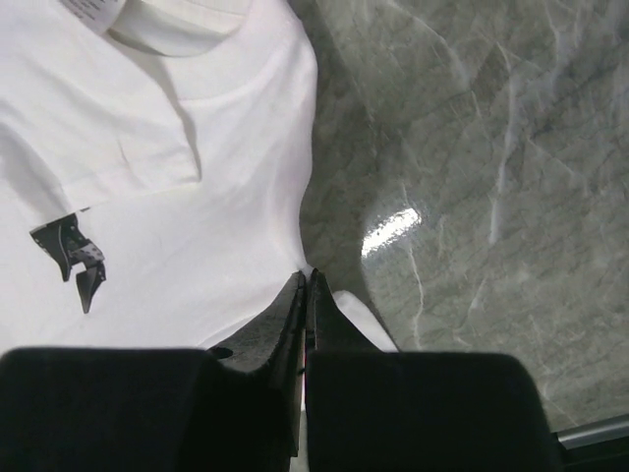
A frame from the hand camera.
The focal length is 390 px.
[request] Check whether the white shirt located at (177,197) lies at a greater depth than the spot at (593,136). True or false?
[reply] true
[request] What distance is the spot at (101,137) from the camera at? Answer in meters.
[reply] Close to 0.251 meters.
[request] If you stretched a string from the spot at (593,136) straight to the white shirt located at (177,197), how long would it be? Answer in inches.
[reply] Straight line: 9.2 inches.
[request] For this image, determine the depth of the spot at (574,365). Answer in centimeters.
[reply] The spot at (574,365) sits about 22.5 centimeters away.
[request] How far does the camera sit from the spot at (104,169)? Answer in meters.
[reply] That's 0.262 meters.
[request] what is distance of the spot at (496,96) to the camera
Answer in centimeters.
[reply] It's about 17.7 centimeters away.
